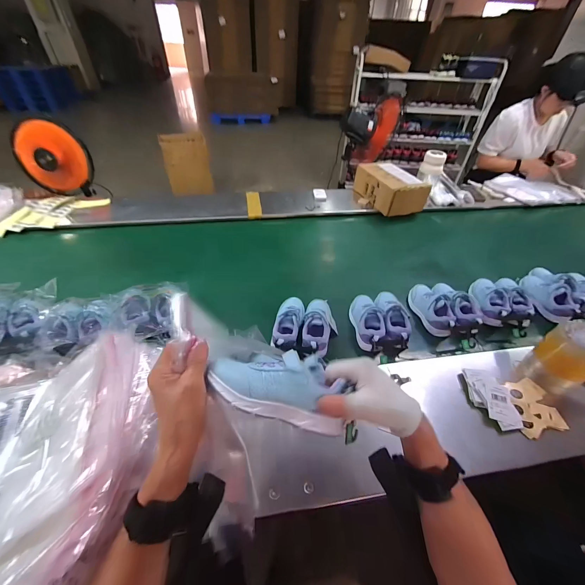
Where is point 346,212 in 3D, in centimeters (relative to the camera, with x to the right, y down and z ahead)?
(23.9, -35.4, 119.3)

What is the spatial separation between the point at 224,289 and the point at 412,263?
2.613ft

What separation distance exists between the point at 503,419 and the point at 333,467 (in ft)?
1.17

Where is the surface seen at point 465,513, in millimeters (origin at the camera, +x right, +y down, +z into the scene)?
(193, 246, 301)

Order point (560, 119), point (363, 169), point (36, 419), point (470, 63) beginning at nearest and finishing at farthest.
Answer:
point (36, 419)
point (363, 169)
point (560, 119)
point (470, 63)

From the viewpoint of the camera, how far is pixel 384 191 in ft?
3.80

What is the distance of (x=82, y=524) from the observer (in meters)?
0.27

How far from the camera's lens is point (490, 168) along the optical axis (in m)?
1.58

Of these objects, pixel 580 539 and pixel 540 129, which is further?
pixel 540 129

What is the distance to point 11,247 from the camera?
99.8cm

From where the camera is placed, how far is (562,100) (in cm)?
134.6

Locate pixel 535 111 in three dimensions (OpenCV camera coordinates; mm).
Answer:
(1268, -944, 1407)

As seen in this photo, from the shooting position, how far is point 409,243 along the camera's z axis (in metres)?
1.09

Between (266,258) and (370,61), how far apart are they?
2.04 meters

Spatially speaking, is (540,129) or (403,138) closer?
(540,129)

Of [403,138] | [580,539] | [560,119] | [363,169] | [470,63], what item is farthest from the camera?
[403,138]

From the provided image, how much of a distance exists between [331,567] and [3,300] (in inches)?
36.94

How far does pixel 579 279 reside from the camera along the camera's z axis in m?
0.85

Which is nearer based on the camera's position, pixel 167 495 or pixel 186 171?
pixel 167 495

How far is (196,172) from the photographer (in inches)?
95.69

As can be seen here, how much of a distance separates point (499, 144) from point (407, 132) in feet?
3.65

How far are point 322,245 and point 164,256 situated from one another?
27.24 inches

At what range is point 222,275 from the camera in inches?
47.50
